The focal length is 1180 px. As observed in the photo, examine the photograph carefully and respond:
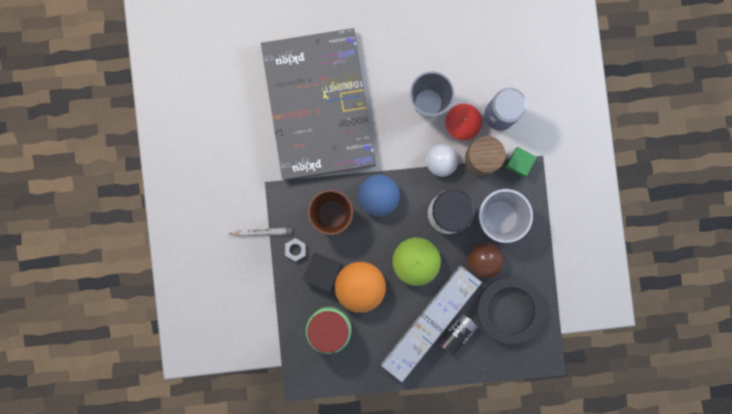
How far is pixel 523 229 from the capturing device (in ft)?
6.065

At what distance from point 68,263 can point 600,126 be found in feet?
4.399

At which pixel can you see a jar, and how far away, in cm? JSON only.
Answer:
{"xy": [328, 329], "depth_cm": 181.1}

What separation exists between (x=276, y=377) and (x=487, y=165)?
3.405 feet

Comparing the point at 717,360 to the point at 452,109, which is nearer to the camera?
the point at 452,109

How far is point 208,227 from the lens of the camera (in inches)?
75.41

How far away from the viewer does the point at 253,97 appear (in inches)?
75.75

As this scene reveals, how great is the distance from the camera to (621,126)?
8.877 ft

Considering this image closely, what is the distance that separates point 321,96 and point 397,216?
0.230 m

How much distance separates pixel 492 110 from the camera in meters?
1.802

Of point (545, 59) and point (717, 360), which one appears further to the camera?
point (717, 360)

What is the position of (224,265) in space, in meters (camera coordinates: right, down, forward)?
(-0.231, 0.095, 1.913)

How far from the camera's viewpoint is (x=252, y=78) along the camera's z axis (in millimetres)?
1925

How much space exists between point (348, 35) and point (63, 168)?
1.064 metres

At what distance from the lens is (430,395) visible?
8.795 feet

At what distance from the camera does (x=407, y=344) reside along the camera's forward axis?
186.1 centimetres

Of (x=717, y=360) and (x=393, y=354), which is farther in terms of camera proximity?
(x=717, y=360)

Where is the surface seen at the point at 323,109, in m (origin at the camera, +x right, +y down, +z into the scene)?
(-0.069, -0.158, 1.890)
